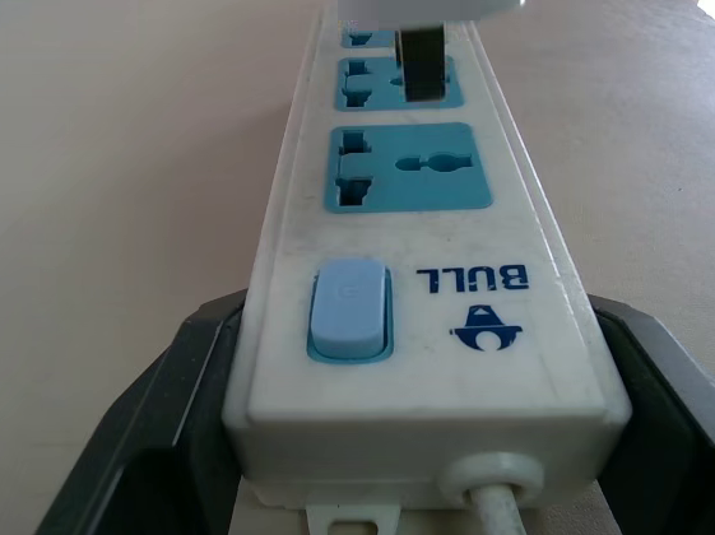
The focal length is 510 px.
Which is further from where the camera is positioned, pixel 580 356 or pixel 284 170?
pixel 284 170

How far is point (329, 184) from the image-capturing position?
0.102 meters

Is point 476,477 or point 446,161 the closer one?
point 476,477

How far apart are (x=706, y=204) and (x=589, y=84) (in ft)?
0.265

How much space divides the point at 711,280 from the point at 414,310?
9.5cm

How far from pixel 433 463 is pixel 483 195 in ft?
0.166

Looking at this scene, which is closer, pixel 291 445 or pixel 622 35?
pixel 291 445

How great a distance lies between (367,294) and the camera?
7.6 cm

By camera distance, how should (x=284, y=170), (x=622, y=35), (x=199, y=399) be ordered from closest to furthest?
(x=199, y=399)
(x=284, y=170)
(x=622, y=35)

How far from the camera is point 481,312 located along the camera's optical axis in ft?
0.253

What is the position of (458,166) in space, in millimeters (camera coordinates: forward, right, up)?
(108, 22, 22)

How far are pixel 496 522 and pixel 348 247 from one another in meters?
0.048

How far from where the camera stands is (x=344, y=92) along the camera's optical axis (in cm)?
13.0

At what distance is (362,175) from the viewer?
0.103 m

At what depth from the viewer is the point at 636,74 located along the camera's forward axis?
209 millimetres

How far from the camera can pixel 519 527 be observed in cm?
6.9

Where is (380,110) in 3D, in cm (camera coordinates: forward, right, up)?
(12.2, 0.6, 3.8)

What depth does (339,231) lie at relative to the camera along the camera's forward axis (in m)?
0.091

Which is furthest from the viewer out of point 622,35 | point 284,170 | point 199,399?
point 622,35

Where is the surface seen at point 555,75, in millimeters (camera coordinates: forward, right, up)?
(212, 84, 82)

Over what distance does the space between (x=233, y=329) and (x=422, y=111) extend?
72 millimetres

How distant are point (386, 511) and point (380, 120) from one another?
0.273 feet

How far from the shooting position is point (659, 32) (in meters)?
0.239
